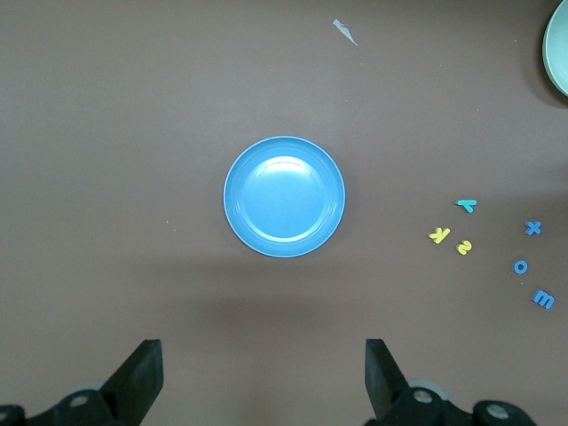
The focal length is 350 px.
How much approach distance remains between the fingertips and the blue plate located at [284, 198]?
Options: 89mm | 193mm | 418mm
418mm
